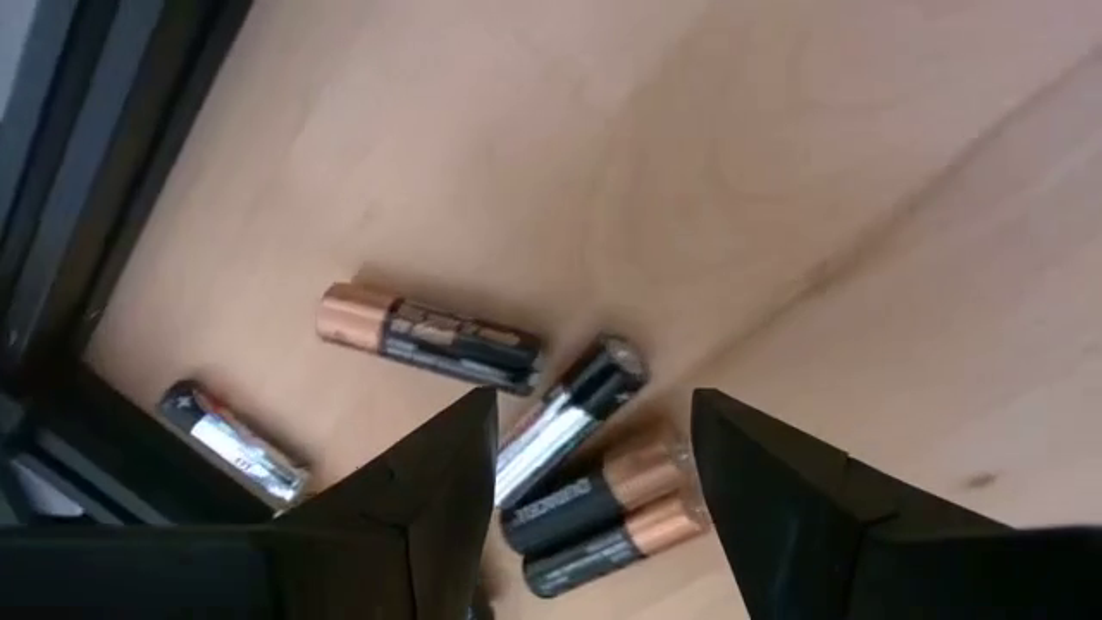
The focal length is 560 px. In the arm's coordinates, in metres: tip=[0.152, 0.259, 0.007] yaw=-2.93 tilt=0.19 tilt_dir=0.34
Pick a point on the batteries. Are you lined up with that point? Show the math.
Batteries: at (575, 500)
Going straight down, the gripper lands at: (611, 395)
Offset right in the picture ≈ -0.008 m
Offset up in the picture ≈ -0.027 m
Picture right, in the arm's axes = (cos(yaw), sin(yaw)) = (cos(-2.93), sin(-2.93)) = (-0.978, -0.210)
Picture up, in the arm's axes = (-sin(yaw), cos(yaw)) = (0.210, -0.978)
Move = offset right · picture right + offset up · picture up = -0.008 · (-0.978, -0.210) + (-0.027) · (0.210, -0.978) = (0.002, 0.028) m
Goal = tip + move = (0.152, 0.259) + (0.002, 0.028) = (0.154, 0.287) m
Distance to move = √(0.002² + 0.028²) = 0.028 m
Lined up (within 0.02 m)? 0.028 ≥ 0.02, so no
